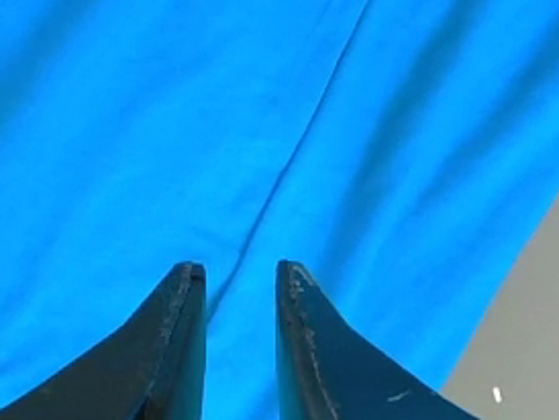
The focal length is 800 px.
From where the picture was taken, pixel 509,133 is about 28.7cm away.
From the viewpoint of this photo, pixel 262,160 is 26.6cm away.
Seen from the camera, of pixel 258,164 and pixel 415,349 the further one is pixel 415,349.
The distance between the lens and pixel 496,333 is 32.5cm.
